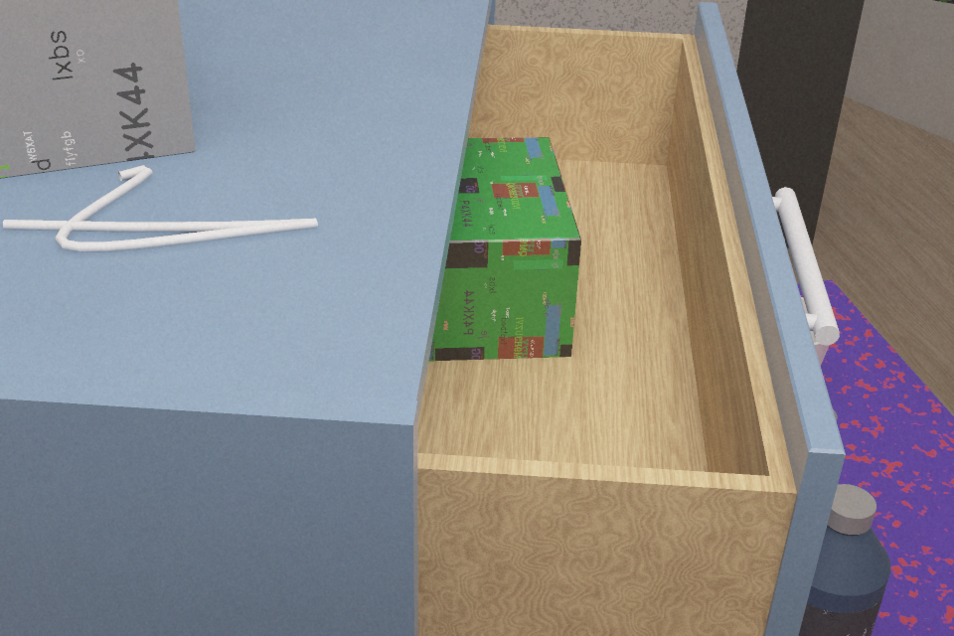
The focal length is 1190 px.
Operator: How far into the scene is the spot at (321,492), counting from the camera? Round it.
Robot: 39 cm.
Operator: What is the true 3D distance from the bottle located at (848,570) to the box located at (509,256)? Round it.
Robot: It comes to 30 cm.
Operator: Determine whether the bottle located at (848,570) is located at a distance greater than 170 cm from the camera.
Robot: no
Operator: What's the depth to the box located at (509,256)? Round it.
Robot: The camera is 58 cm from the box located at (509,256).
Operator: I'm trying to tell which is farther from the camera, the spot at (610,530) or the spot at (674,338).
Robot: That would be the spot at (674,338).
